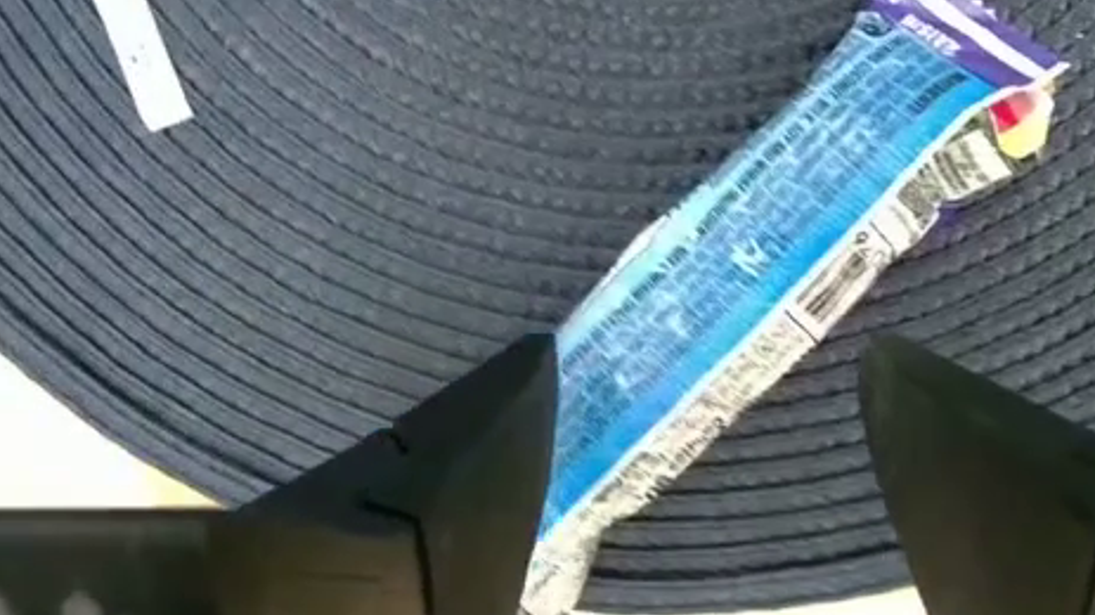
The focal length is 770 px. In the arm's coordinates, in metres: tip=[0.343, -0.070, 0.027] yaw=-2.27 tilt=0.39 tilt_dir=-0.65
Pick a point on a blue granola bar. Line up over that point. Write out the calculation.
Blue granola bar: pixel (793, 277)
Going straight down, the gripper lands at: (709, 360)
Gap right in the image ≈ 0.014 m
Gap up in the image ≈ 0.013 m
Image right, in the arm's axes = (cos(yaw), sin(yaw)) = (cos(-2.27), sin(-2.27)) = (-0.644, -0.765)
Image up, in the arm's axes = (-sin(yaw), cos(yaw)) = (0.765, -0.644)
Move = gap right × image right + gap up × image up = 0.014 × (-0.644, -0.765) + 0.013 × (0.765, -0.644) = (0.001, -0.019) m
New position = tip + move = (0.343, -0.070) + (0.001, -0.019) = (0.344, -0.089) m
Distance to move = √(0.001² + (-0.019)²) = 0.019 m
Lined up before the move (within 0.02 m)? 0.019 < 0.02, so yes
